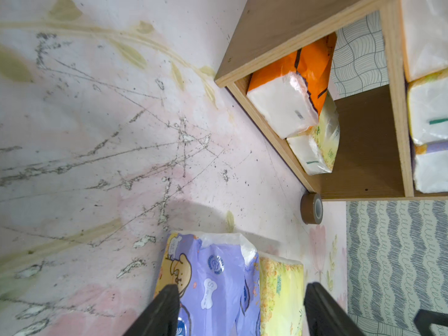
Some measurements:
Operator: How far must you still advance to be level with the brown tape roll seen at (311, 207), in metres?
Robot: 0.262 m forward.
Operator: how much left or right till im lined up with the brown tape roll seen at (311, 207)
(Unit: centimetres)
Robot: From here, 13.1 cm to the right.
